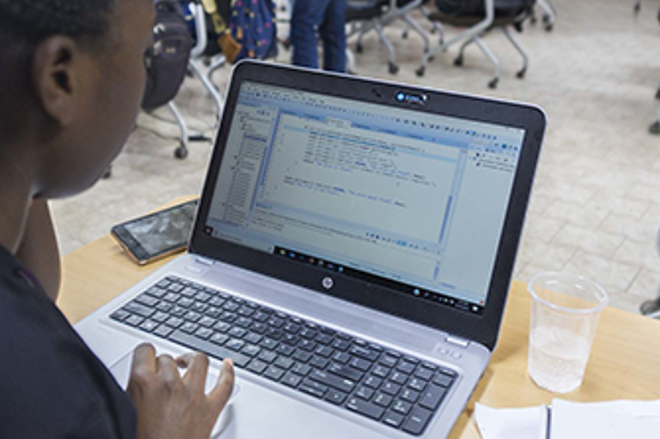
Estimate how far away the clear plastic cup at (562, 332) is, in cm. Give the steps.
Endpoints: (565, 273), (565, 394)
Real size ≈ 13.1 cm
Size in the image = 394 - 273 = 121 px
Focal length ≈ 740 px
Distance from the camera = focal length × real size / size in the image = 740 × 13.1 / 121 = 80.1 cm
